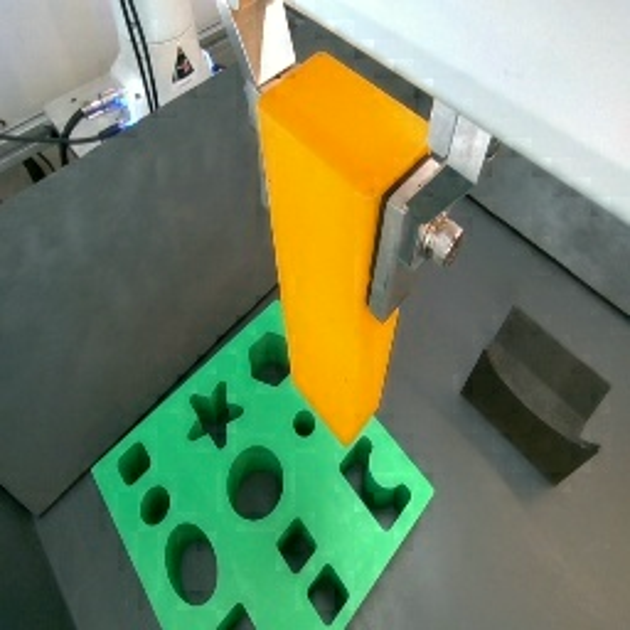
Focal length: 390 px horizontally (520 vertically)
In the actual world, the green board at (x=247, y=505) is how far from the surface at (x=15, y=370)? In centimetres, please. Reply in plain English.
Looks like 24.7 cm.

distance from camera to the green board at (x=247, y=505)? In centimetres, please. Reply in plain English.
Maybe 39.8 cm.

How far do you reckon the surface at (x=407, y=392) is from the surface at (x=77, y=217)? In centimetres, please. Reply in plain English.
Looks like 38.5 cm.

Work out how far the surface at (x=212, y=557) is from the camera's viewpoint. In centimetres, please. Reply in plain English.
It's about 37.5 cm away.

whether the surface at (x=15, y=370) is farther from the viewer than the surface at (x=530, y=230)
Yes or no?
No.

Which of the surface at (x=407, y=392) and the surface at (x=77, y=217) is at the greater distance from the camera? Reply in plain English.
That's the surface at (x=407, y=392).

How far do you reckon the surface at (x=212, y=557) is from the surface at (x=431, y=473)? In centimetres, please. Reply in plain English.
approx 23.7 cm

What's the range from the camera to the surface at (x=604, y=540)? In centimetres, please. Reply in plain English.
Roughly 39.0 cm from the viewpoint.

